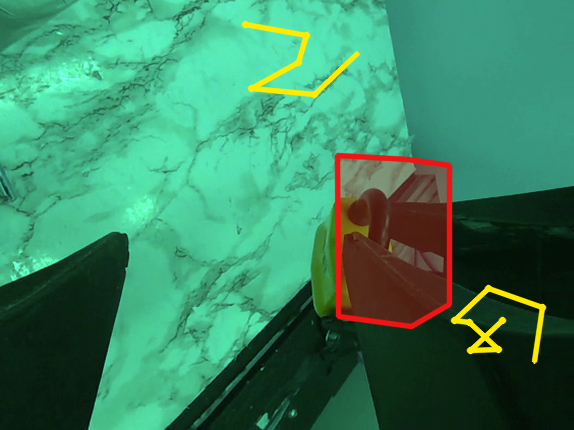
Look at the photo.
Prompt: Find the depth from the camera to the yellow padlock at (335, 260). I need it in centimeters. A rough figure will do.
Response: 16 cm.

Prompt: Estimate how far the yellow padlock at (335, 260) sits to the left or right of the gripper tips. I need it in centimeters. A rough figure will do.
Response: 4 cm right.

